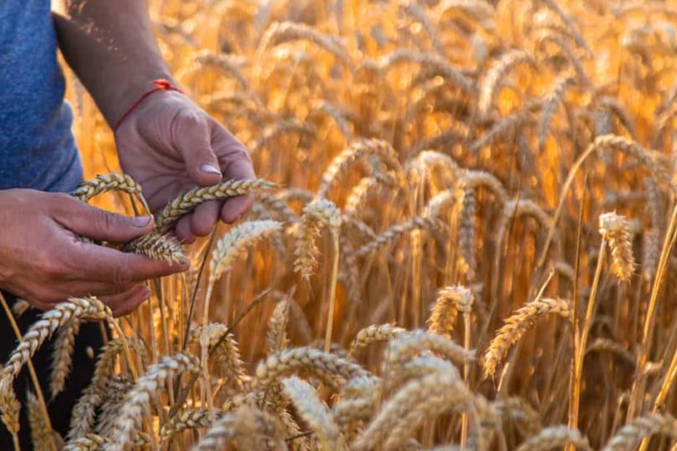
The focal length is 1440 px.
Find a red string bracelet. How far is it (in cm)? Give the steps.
Location: (156, 88)
Opposite edges: (112, 130), (169, 81)
Size in pixels = √((169 - 112)² + (130 - 81)²) = 75 px
Physical size ≈ 5.8 cm
Depth = focal length × physical size / size in pixels = 1440 × 5.8 / 75 = 111.4 cm
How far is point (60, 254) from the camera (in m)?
0.927
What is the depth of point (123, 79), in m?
1.130
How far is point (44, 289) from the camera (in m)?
0.959
